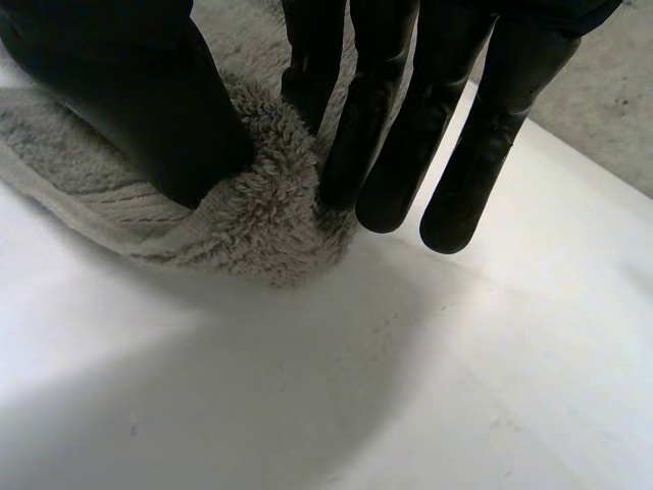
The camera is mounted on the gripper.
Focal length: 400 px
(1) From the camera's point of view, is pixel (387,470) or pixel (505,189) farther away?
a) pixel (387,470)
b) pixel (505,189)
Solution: b
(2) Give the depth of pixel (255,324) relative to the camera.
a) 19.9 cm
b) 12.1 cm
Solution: b
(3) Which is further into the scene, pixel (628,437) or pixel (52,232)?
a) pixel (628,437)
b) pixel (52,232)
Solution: a
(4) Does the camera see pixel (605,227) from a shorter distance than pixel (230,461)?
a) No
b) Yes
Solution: a
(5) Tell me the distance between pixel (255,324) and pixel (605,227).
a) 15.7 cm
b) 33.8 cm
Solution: b
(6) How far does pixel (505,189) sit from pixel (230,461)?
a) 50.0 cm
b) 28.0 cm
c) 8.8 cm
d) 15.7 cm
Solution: b
